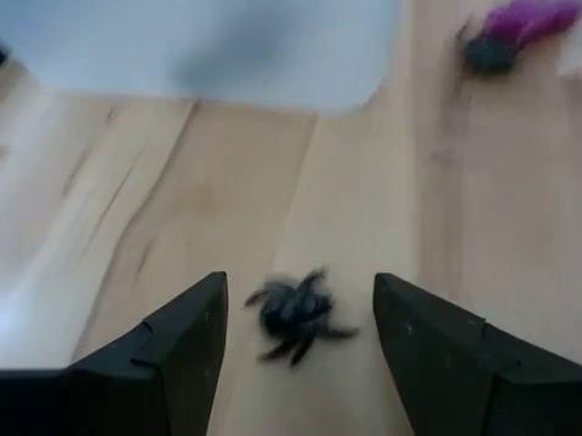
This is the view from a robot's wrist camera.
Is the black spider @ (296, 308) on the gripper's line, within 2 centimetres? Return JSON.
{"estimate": true}
